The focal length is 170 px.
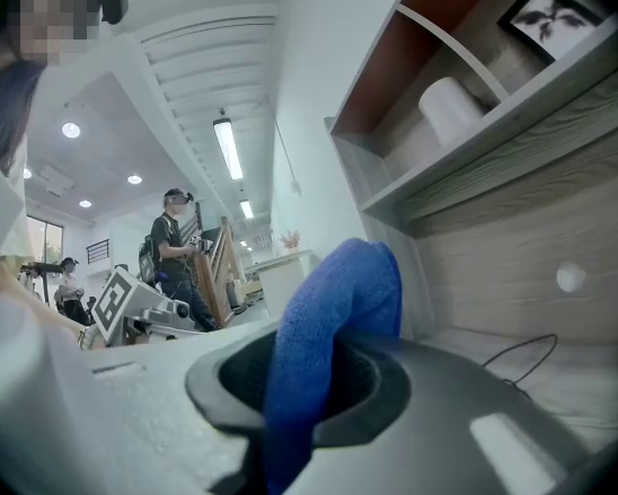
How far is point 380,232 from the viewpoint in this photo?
1.194 feet

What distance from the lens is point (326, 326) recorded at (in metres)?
0.076

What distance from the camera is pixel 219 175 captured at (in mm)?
2725

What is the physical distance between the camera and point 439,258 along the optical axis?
338mm

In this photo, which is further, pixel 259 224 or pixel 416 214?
pixel 259 224

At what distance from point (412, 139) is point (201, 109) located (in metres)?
2.264

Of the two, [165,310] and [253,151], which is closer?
[165,310]

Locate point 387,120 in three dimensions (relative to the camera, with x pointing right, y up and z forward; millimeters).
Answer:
(200, 315, 338)

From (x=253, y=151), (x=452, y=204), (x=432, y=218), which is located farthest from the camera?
(x=253, y=151)

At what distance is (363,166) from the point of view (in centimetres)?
38.4

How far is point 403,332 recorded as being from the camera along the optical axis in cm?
34.3

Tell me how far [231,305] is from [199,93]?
3430 mm

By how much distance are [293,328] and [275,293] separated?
101.8 cm

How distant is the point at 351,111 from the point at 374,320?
0.409 m

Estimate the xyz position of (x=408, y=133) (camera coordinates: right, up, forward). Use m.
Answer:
(0.228, 0.253, 0.305)

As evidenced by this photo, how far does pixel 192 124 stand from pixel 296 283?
88.48 inches

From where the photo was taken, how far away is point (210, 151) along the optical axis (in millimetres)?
2103

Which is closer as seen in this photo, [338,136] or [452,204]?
[452,204]

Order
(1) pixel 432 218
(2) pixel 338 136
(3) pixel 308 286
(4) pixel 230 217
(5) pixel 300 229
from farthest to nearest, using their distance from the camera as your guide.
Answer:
(4) pixel 230 217
(5) pixel 300 229
(2) pixel 338 136
(1) pixel 432 218
(3) pixel 308 286

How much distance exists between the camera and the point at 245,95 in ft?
4.707

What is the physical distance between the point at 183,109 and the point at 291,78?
1.422 m

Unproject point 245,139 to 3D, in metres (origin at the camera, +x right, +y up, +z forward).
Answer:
(-0.938, 1.590, 2.125)

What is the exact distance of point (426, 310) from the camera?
1.205 ft
